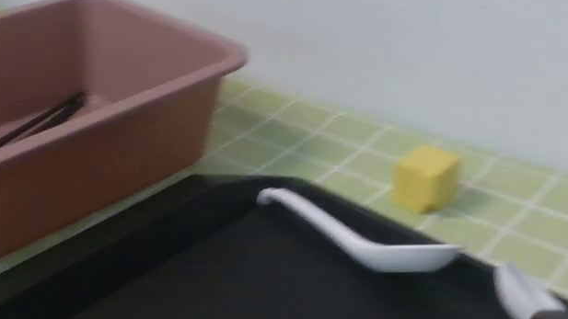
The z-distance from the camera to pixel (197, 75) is fifty-eight centimetres.
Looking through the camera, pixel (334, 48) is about seventy-three centimetres away.
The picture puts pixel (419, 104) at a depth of seventy centimetres.
